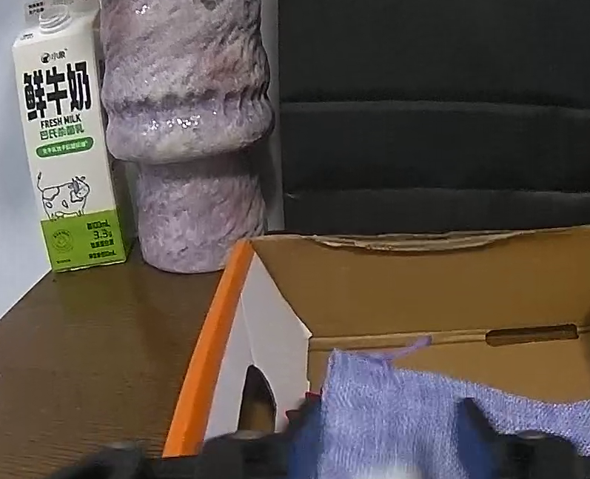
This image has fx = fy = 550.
Question: How far from the camera would you say point <0, 393> is?
Answer: Roughly 30.4 centimetres

Question: How far from the camera would you say the milk carton at <69, 148> is?
Answer: Roughly 43.0 centimetres

Question: How far from the camera would you say the purple cloth pouch at <394, 414> is?
Answer: Roughly 19.8 centimetres

Question: How far from the camera would you say the brown desk at <23, 371> is?
Answer: Roughly 32.7 centimetres

Question: How far from the camera would you say the purple vase at <183, 112> is?
Answer: Roughly 37.7 centimetres

